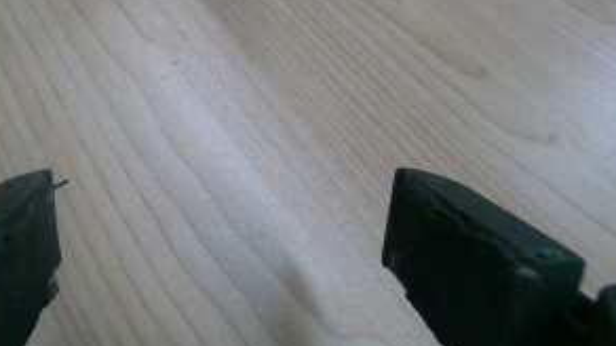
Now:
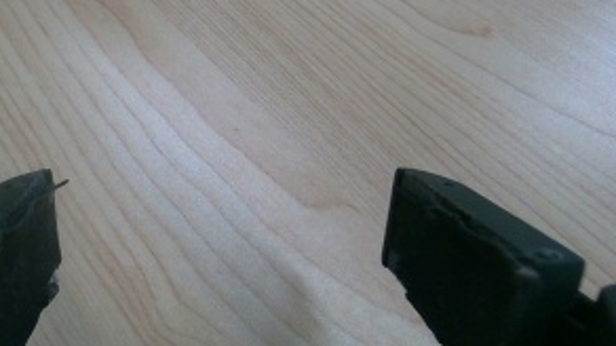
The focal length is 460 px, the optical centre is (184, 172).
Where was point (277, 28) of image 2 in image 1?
[316, 115]
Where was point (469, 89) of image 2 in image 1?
[528, 208]
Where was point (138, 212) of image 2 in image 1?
[146, 325]
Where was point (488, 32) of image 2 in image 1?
[555, 140]
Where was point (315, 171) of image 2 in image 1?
[347, 295]
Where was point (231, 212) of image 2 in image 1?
[249, 335]
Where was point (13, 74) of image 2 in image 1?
[20, 146]
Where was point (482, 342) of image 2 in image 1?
on the gripper
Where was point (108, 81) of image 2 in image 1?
[124, 163]
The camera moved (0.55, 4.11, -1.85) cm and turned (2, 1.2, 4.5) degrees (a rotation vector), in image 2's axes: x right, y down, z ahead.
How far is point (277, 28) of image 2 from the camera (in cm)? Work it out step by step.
Same point in image 1: (316, 115)
Lens distortion: small
Without the rotation = (316, 115) rotated by (-2, -1.2, -4.5) degrees = (301, 122)
Parallax in y = 122 - 28 = 94 px
Pixels from centre = 122 - 172 = -50 px
Depth = (focal length * move down - pixels from centre * move ahead) / parallax = (460 * 4.11 - (-50) * (-1.85)) / 94 = (1890.6 - 92.5) / 94 = 1798.1 / 94 = 19.1 cm
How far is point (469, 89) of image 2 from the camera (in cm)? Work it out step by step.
Same point in image 1: (528, 208)
Lens distortion: small
Without the rotation = (528, 208) rotated by (-2, -1.2, -4.5) degrees = (516, 197)
Parallax in y = 197 - 89 = 108 px
Pixels from centre = 197 - 172 = 25 px
Depth = (focal length * move down - pixels from centre * move ahead) / parallax = (460 * 4.11 - 25 * (-1.85)) / 108 = (1890.6 - (-46.25)) / 108 = 1936.85 / 108 = 17.9 cm
